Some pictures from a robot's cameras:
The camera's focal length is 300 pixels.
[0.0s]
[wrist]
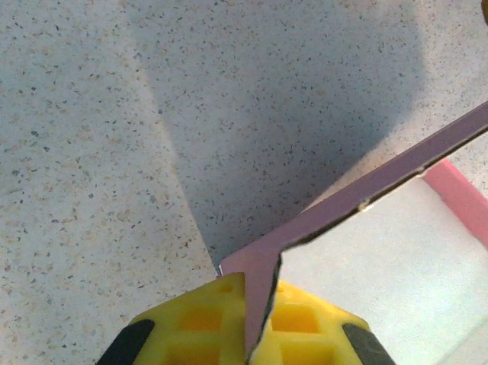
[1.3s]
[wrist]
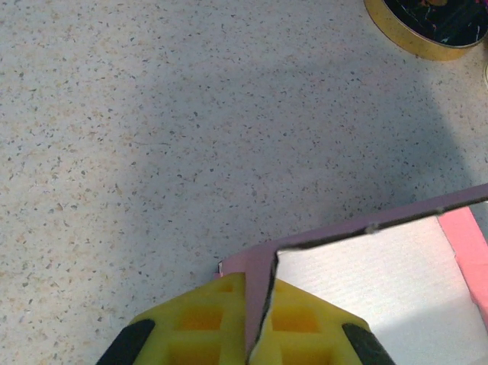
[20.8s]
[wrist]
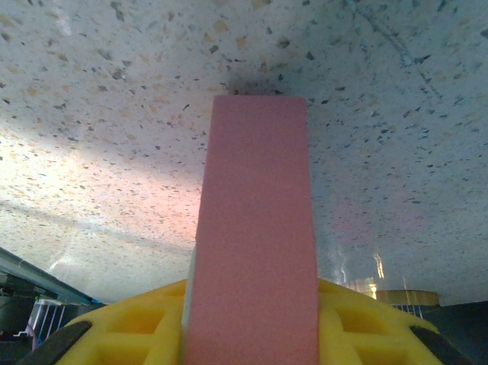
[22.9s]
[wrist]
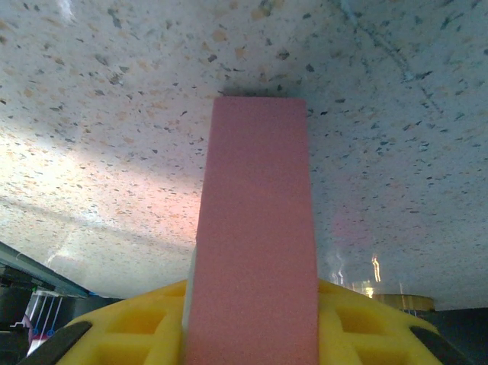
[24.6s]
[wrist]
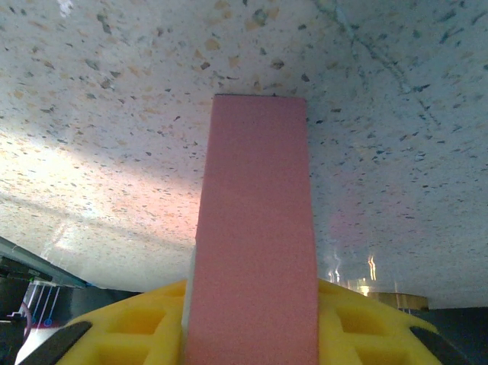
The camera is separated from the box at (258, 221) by 7.1 centimeters.
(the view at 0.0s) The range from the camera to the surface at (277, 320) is 7.1 centimeters.
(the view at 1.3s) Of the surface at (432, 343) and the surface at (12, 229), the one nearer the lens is the surface at (12, 229).
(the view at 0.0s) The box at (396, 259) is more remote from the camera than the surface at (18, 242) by 7.3 centimeters.
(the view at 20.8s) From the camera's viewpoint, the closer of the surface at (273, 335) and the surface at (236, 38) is the surface at (273, 335).
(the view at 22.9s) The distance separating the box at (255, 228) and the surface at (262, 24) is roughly 5.0 centimeters.
